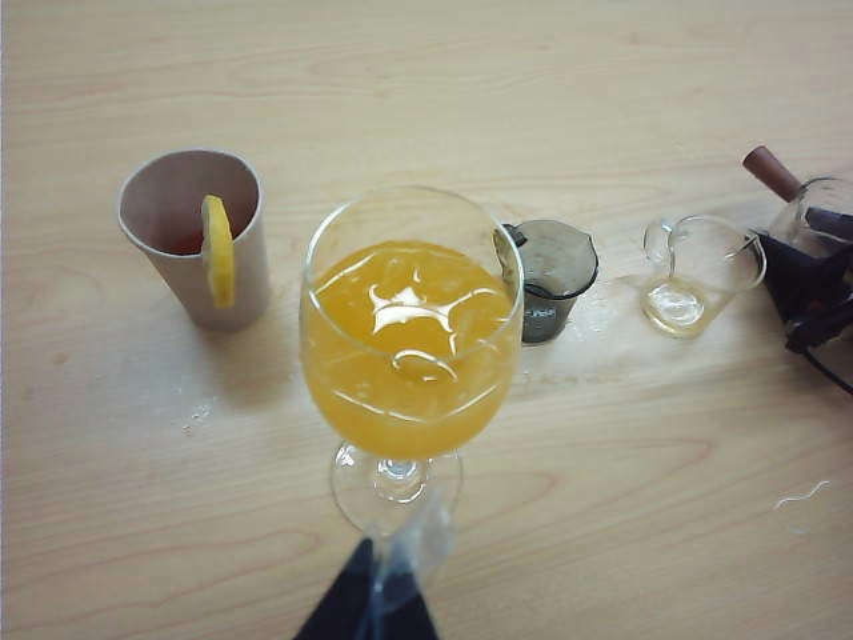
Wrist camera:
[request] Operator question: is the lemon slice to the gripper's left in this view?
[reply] yes
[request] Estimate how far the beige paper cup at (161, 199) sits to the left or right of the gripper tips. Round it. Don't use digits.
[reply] left: fifteen centimetres
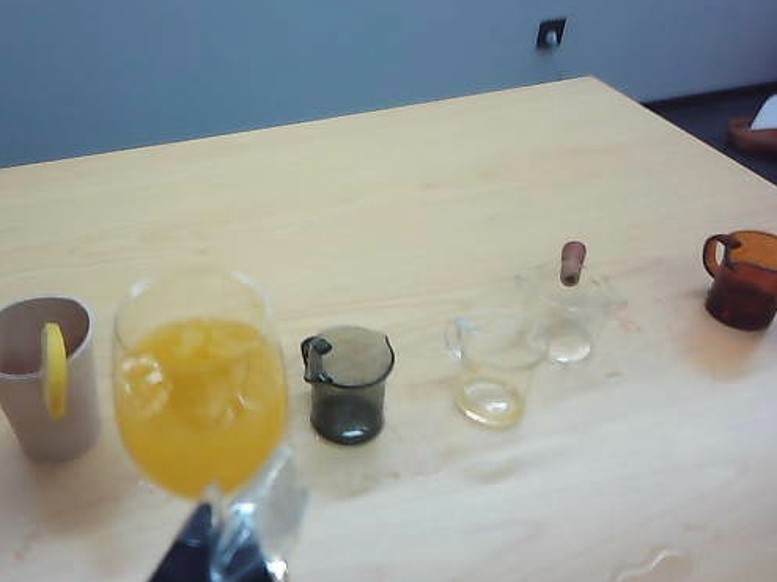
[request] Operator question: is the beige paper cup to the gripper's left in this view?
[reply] yes
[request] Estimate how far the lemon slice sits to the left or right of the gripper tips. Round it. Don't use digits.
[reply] left: twelve centimetres
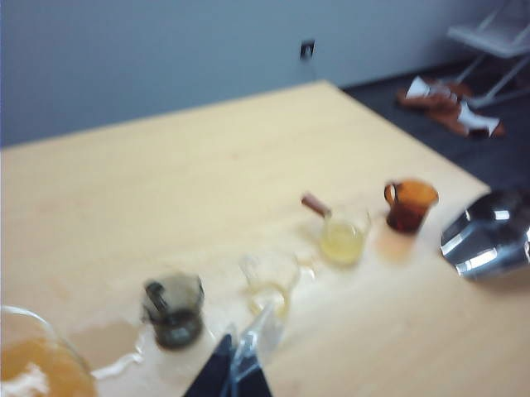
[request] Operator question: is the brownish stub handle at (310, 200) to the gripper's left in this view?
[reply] no
